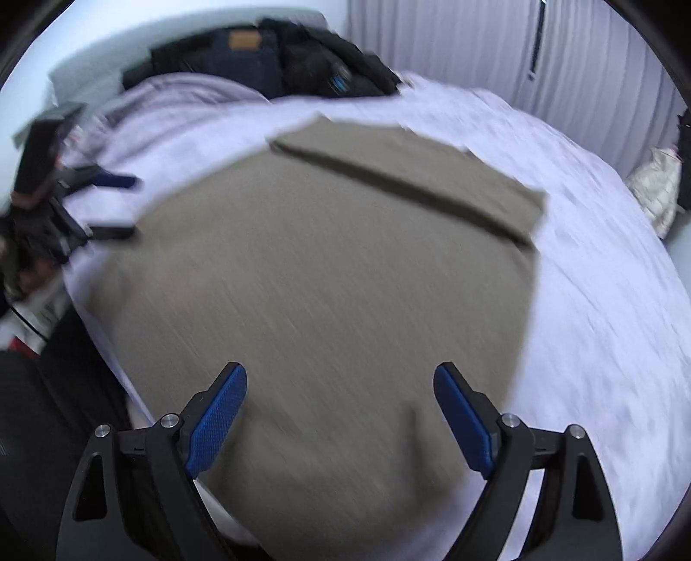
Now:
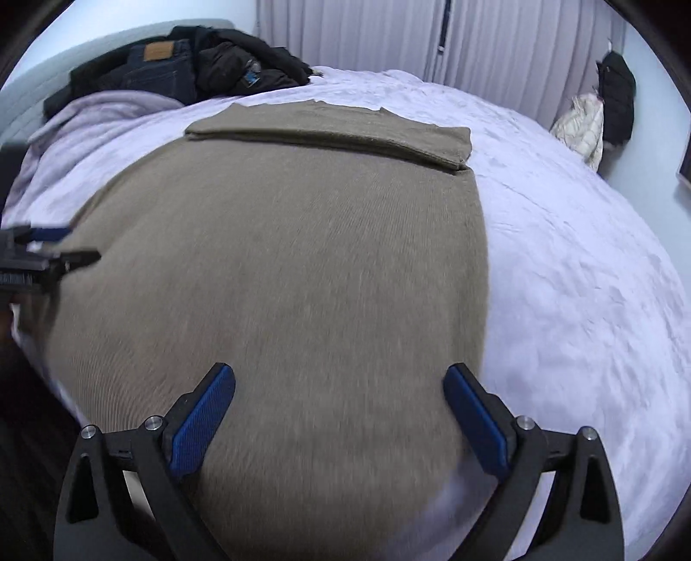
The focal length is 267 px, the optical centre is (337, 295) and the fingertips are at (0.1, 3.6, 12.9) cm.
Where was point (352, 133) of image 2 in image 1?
[433, 186]
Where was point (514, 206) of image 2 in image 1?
[565, 303]
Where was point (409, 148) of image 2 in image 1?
[483, 213]
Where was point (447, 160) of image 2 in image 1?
[516, 228]
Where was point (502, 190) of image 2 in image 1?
[559, 280]
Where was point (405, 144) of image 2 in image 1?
[479, 208]
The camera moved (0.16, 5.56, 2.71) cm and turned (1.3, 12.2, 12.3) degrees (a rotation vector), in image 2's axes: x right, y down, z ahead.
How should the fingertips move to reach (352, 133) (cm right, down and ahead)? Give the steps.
Same point in image 1: (433, 186)
Lens distortion: too large to triangulate
Estimated depth: about 26.1 cm
Right of the camera: about 1.7 cm
Down from the camera: about -18.2 cm
From the fingertips = (right, down, depth) - fingertips = (1.7, -18.2, 26.1) - (0.1, 3.6, 12.9) = (1.6, -21.8, 13.2) cm
Is that point where the fingertips would close? no
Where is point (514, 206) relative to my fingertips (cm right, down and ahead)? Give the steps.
Same point in image 1: (565, 303)
Lens distortion: too large to triangulate
Estimated depth: about 20.4 cm
Right of the camera: about 17.0 cm
Down from the camera: about -8.5 cm
From the fingertips = (right, down, depth) - fingertips = (17.0, -8.5, 20.4) - (0.1, 3.6, 12.9) = (16.9, -12.1, 7.5) cm
Is that point where the fingertips would close? no
